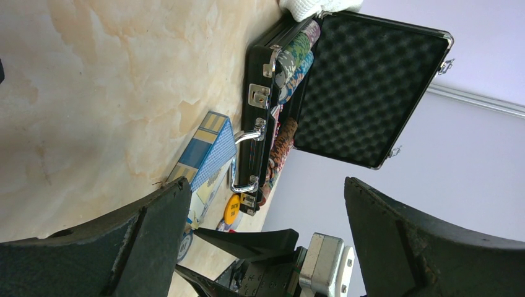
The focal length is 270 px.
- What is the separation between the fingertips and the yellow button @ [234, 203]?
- The fingertips are 292 mm from the yellow button @ [234, 203].
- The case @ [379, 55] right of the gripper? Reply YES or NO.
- YES.
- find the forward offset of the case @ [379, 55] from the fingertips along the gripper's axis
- Roughly 329 mm ahead of the tips.
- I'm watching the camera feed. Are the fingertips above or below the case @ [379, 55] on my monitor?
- In the picture, the fingertips are below the case @ [379, 55].
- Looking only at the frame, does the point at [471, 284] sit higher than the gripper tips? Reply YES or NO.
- NO.
